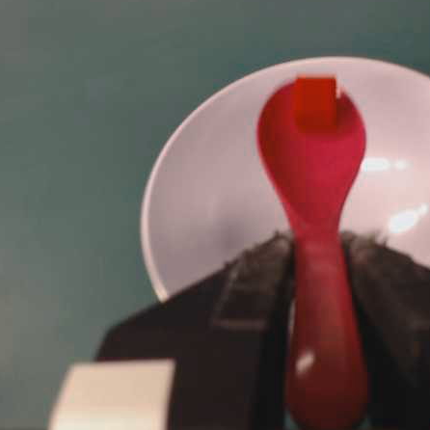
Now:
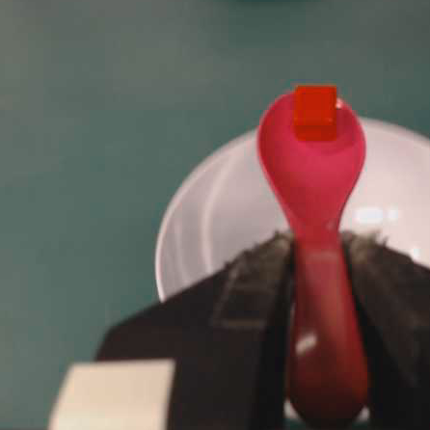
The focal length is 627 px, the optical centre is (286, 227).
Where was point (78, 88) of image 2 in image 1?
[56, 16]
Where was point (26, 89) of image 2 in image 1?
[0, 18]
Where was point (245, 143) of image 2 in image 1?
[238, 90]
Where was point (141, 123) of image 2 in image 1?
[127, 56]
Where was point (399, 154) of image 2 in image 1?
[410, 99]
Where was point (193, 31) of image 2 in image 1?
out of view
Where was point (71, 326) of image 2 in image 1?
[65, 289]
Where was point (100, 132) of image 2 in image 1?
[83, 68]
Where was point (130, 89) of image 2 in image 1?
[113, 15]
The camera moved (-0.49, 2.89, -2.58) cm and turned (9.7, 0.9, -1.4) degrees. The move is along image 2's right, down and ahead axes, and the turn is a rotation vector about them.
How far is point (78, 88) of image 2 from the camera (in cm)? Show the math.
Match in image 1: (56, 16)
Lens distortion: small
With the camera's turn undone = (56, 16) rotated by (-9.7, -0.9, 1.4) degrees = (58, 123)
Shift in y = 123 − 88 = 35 px
Pixels from centre = 123 − 227 = -104 px
Depth = (focal length × move down − pixels from centre × move ahead) ÷ shift = (627 × 2.89 − (-104) × (-2.58)) ÷ 35 = (1812.03 − 268.32) ÷ 35 = 1543.71 ÷ 35 = 44.1 cm
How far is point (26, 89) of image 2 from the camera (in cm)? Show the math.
Match in image 1: (0, 18)
Lens distortion: small
With the camera's turn undone = (0, 18) rotated by (-9.7, -0.9, 1.4) degrees = (4, 123)
Shift in y = 123 − 89 = 34 px
Pixels from centre = 123 − 227 = -104 px
Depth = (focal length × move down − pixels from centre × move ahead) ÷ shift = (627 × 2.89 − (-104) × (-2.58)) ÷ 34 = (1812.03 − 268.32) ÷ 34 = 1543.71 ÷ 34 = 45.4 cm
